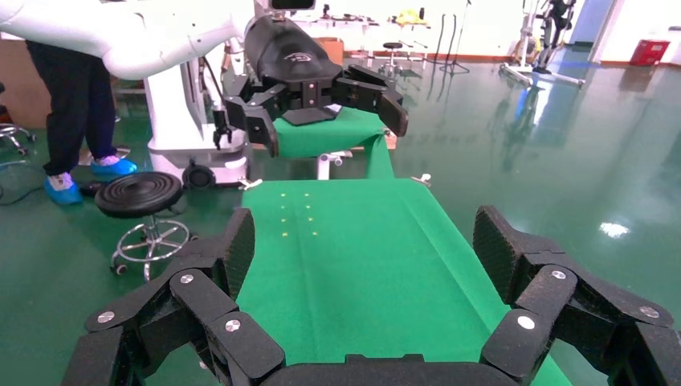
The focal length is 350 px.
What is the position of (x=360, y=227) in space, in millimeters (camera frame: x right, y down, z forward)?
(44, 77, 893)

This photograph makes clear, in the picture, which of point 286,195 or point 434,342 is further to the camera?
point 286,195

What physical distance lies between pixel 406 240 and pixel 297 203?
0.315 meters

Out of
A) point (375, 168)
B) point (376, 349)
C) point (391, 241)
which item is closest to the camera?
point (376, 349)

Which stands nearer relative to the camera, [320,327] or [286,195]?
[320,327]

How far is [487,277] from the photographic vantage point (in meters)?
0.755

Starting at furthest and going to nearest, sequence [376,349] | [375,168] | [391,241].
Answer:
[375,168], [391,241], [376,349]

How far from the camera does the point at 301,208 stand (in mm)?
944

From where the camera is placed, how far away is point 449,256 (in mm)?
818

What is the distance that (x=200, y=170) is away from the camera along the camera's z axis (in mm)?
1878

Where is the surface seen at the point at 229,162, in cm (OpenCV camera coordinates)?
(-62.3, -19.1, 192.0)

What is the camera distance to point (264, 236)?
2.718 feet

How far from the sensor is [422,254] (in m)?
0.815

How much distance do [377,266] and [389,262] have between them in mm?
31

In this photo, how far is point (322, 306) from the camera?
2.204 ft

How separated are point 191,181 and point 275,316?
1490 mm

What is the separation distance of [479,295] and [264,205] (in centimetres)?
56.9

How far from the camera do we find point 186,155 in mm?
1874

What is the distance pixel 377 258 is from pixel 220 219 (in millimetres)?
1178

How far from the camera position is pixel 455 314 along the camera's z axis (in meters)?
0.671

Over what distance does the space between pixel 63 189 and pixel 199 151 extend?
73.1 cm

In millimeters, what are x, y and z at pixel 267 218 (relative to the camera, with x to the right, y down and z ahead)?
(-191, 54, 892)
